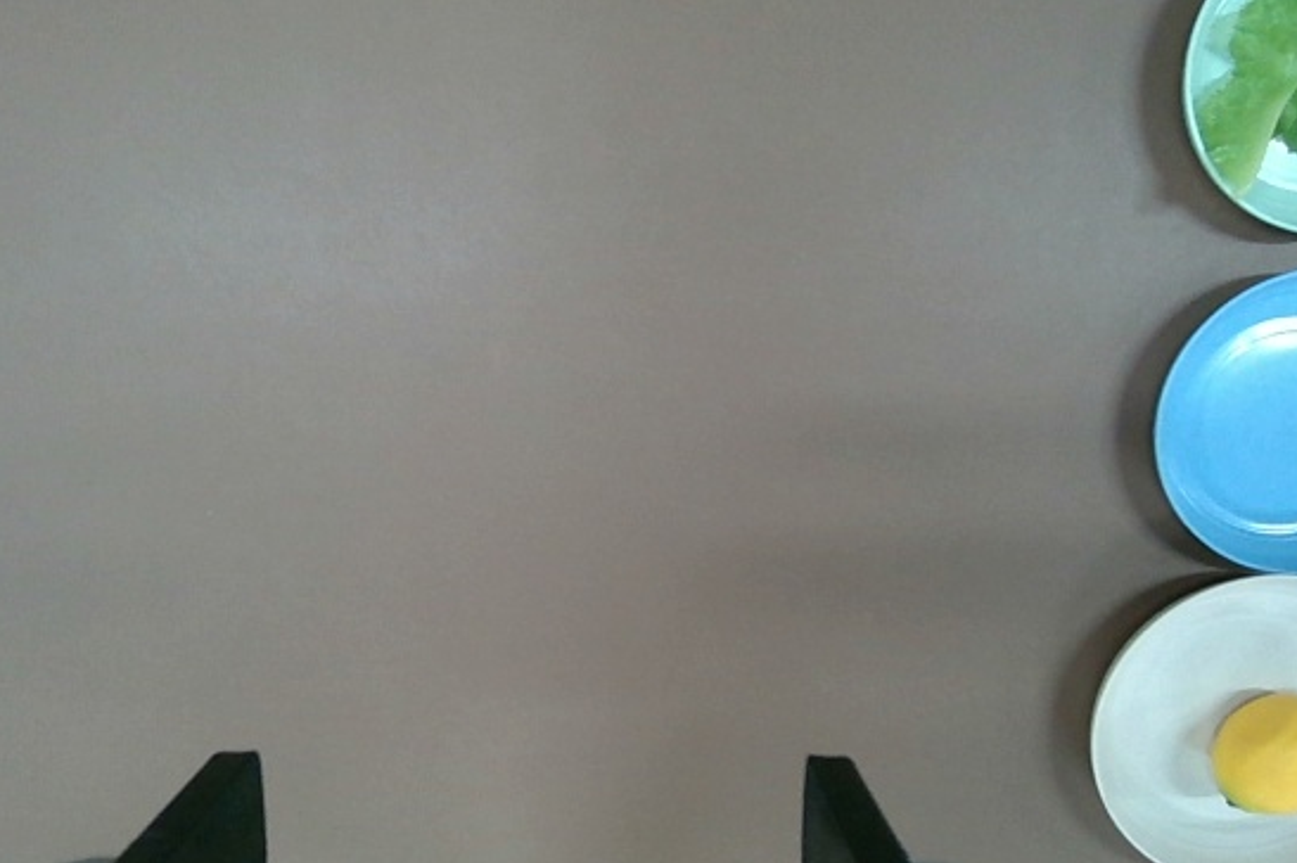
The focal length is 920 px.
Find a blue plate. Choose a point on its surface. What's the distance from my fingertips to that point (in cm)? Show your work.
Where the fingertips would meet: at (533, 808), depth ≈ 16.4 cm
Blue plate: at (1250, 408), depth ≈ 59.3 cm
Ahead = object depth - fingertip depth = 59.3 - 16.4 = 42.9 cm
Right of the fingertips ≈ 44.0 cm
Down from the fingertips ≈ -9.6 cm
Total distance = √(ahead² + right² + down²) = √(42.9² + 44.0² + (-9.6)²) = 62.2 cm
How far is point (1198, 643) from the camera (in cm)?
62.5
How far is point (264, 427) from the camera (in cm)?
63.3
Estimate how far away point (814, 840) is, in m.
0.144
